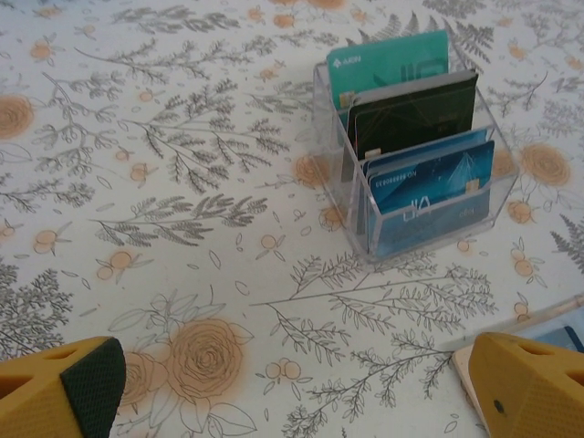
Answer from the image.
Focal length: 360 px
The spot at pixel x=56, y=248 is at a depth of 215 mm.
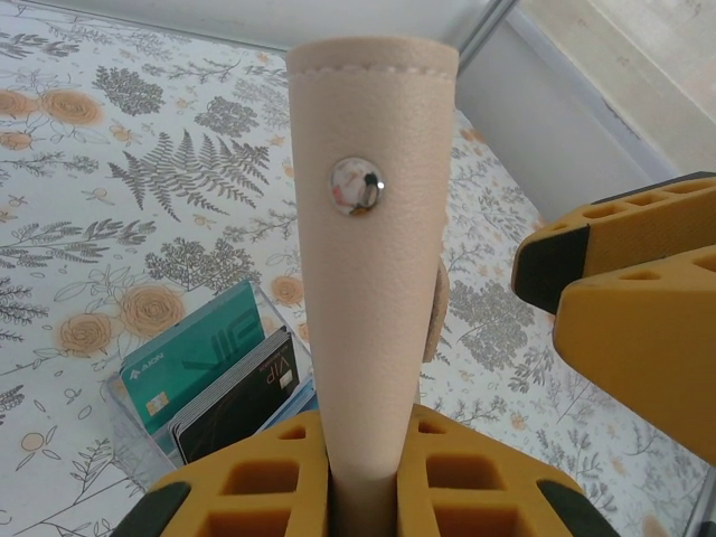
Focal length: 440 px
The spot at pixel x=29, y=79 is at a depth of 350 mm.
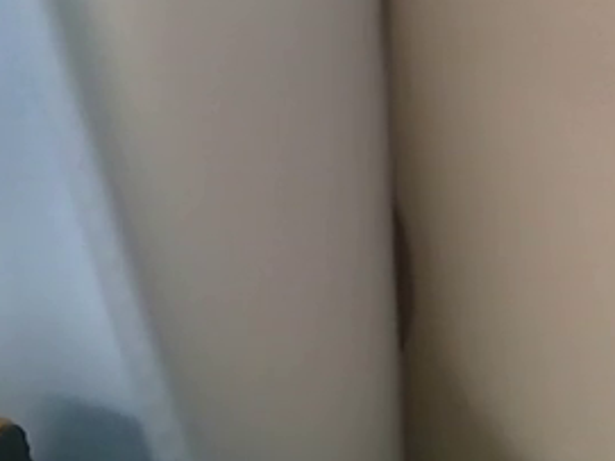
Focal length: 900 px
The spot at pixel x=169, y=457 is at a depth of 87 mm.
